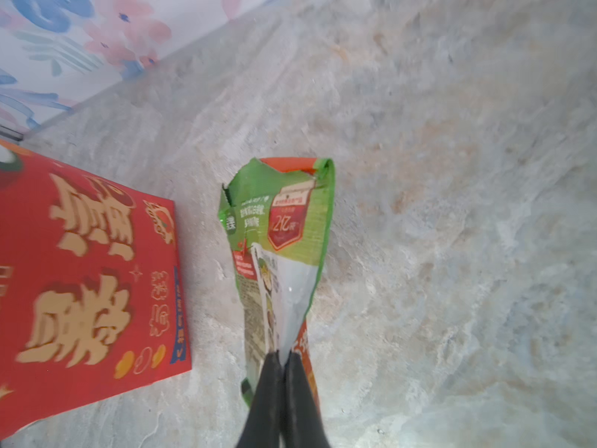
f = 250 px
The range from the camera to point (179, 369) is 10.9 inches.
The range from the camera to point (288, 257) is 4.2 inches.
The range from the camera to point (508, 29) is 9.8 inches.
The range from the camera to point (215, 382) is 11.1 inches.
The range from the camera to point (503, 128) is 9.3 inches.
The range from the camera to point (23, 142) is 20.3 inches.
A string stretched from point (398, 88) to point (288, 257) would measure 9.7 inches.
